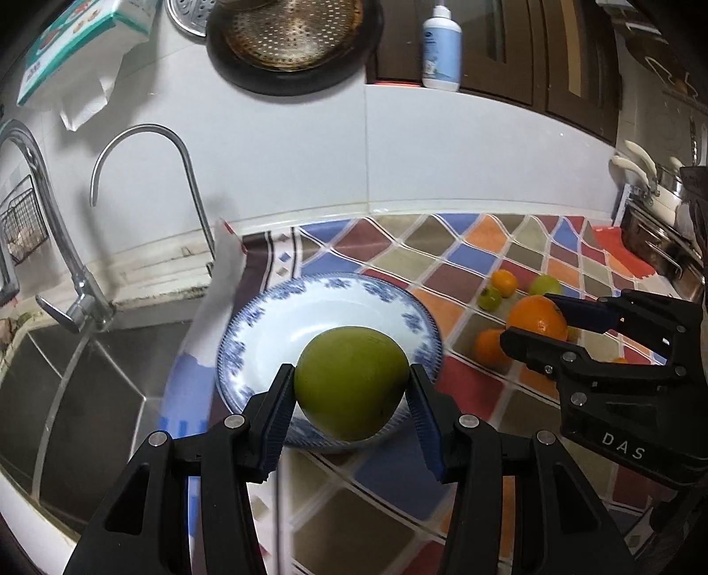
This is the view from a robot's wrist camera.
Is the surface at (362, 298) farther from the camera than the surface at (260, 384)?
A) Yes B) No
Answer: A
Give an estimate of the distance between the surface at (262, 327) and the surface at (518, 383).
A) 0.647 m B) 0.173 m C) 0.417 m D) 0.269 m
Answer: D
For this image, determine the depth of the surface at (518, 383).
A) 0.333 m B) 0.791 m C) 0.513 m D) 0.216 m
Answer: D
Along the viewing direction, how far away is the surface at (513, 501)?
A) 0.030 m B) 0.134 m C) 0.064 m
Answer: B
From this vantage point, how far off is the surface at (352, 204)?
A) 0.183 m B) 0.402 m
Answer: B
Taking the surface at (204, 480) as the closer one, how much farther is the surface at (262, 327)?
A) 0.332 m B) 0.234 m
Answer: B
